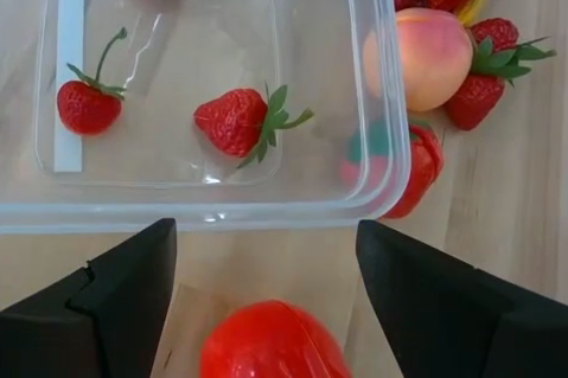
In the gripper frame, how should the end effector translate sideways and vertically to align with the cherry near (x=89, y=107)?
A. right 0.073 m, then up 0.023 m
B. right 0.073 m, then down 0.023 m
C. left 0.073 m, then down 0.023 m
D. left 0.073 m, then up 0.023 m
D
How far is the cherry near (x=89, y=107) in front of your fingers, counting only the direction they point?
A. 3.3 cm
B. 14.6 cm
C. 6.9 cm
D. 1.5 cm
C
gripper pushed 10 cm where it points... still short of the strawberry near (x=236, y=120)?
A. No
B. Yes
A
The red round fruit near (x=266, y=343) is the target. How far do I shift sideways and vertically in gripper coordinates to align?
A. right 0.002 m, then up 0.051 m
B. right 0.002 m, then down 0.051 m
B
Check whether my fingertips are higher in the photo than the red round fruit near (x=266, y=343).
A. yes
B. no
A
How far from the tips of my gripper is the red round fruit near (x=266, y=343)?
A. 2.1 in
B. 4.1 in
A
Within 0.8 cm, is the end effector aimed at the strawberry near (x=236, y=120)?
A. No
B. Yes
A
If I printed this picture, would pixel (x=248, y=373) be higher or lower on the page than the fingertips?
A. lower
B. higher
A
